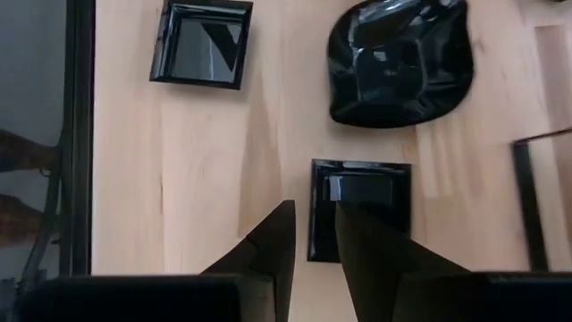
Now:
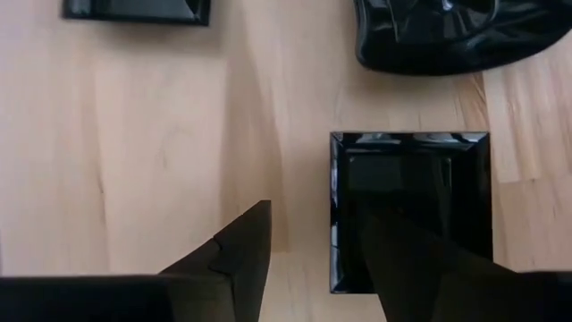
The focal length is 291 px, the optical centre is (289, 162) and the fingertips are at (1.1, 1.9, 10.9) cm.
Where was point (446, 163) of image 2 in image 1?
[389, 182]
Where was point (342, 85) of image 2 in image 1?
[325, 128]
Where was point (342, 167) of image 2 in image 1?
[318, 182]
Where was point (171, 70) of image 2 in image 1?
[212, 113]
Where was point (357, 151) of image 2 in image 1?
[328, 172]
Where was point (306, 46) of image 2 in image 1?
[301, 102]
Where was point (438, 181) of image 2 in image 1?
[384, 194]
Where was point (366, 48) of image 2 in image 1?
[336, 111]
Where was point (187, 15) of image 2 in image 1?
[226, 80]
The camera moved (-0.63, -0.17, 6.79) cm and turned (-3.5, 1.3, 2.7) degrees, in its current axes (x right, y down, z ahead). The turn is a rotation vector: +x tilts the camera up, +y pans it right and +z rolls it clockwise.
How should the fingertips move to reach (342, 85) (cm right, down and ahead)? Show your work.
In image 1: (325, 128)
Lens distortion: small, but the point shifts too little to triangulate reliably
Depth ~ 13.0 cm
Right of the camera = (x - centre x) * depth / focal length = (342 - 289) * 13.0 / 291 = 2.4 cm
Down from the camera = (y - centre y) * depth / focal length = (85 - 162) * 13.0 / 291 = -3.4 cm
From the fingertips = (right, down, depth) - fingertips = (2.4, -3.4, 13.0) - (1.1, 1.9, 10.9) = (1.3, -5.3, 2.1) cm
Would the fingertips close on that exact spot? no
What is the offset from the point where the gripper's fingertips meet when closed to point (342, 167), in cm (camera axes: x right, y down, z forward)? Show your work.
In image 1: (318, 182)
Lens distortion: small
Corrected for the turn = (318, 182) rotated by (3.5, -1.3, -2.7) degrees = (312, 163)
Disparity in x = 312 - 342 = -30 px
Pixels from centre = 312 - 289 = 23 px
Depth = (focal length * move right - pixels from centre * move ahead) / disparity = (291 * (-0.63) - 23 * 6.79) / (-30) = (-183.33 - 156.17) / (-30) = -339.5 / (-30) = 11.3 cm
Right of the camera = (x - centre x) * depth / focal length = (342 - 289) * 11.3 / 291 = 2.1 cm
Down from the camera = (y - centre y) * depth / focal length = (167 - 162) * 11.3 / 291 = 0.2 cm
From the fingertips = (right, down, depth) - fingertips = (2.1, 0.2, 11.3) - (1.1, 1.9, 10.9) = (1.0, -1.7, 0.4) cm
Would the fingertips close on that exact spot? maybe
